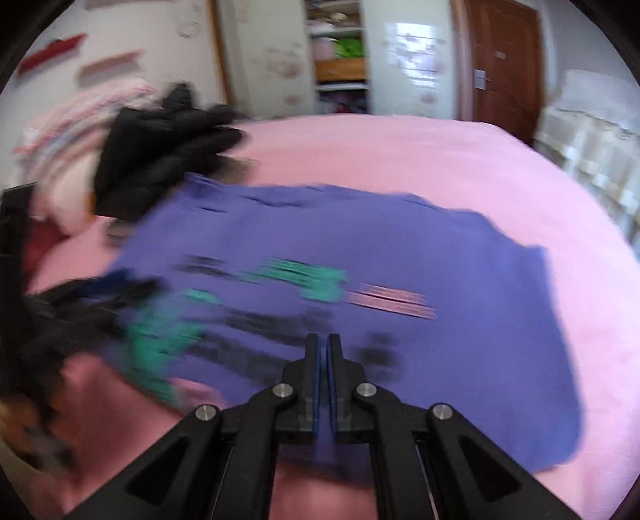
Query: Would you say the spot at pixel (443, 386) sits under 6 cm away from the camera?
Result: No
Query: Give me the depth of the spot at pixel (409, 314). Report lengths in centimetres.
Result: About 16 cm
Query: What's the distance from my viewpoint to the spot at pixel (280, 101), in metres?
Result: About 1.92 m
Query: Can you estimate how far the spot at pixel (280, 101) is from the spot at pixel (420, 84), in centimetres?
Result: About 122 cm
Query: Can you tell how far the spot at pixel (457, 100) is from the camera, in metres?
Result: About 1.47 m
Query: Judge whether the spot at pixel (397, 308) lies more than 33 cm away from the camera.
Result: No
